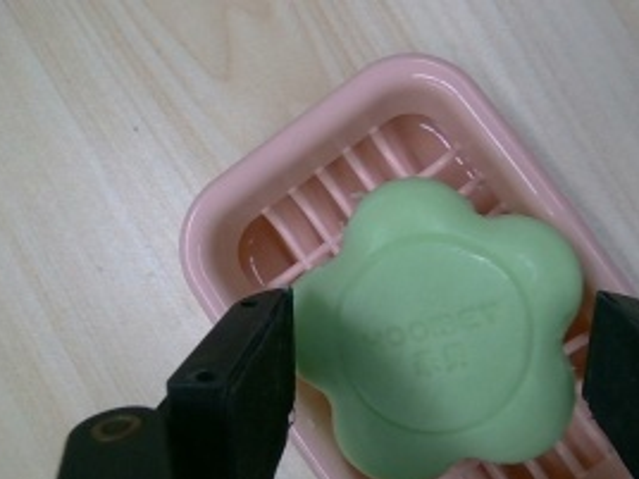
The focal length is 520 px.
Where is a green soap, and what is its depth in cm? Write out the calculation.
Location: (437, 306)
Edges: (437, 182), (437, 475)
Span in pixels = 475 − 182 = 293 px
Actual span ≈ 4.9 cm
Depth = focal length × actual span ÷ span in pixels = 520 × 4.9 ÷ 293 = 8.7 cm
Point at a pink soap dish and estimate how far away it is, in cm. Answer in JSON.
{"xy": [406, 125], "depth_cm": 13.0}
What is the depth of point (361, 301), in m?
0.086
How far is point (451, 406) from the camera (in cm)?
8.4
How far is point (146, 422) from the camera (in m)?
0.065
